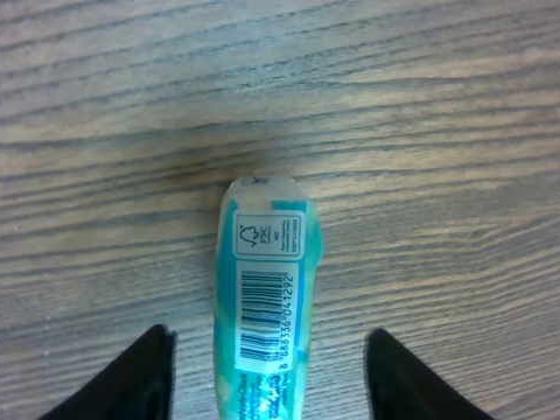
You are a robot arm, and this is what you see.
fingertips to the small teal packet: 0.002 m left, 0.030 m up and 0.001 m back.
